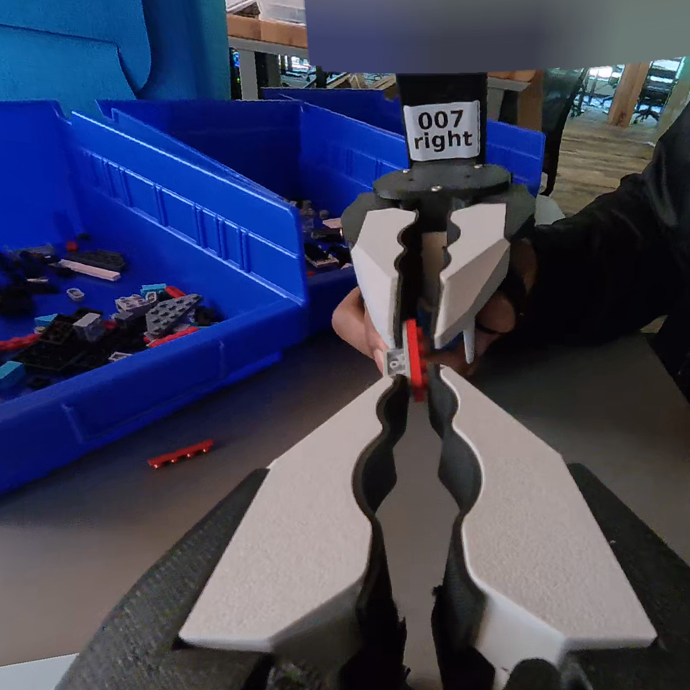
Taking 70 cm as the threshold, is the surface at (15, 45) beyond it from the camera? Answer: no
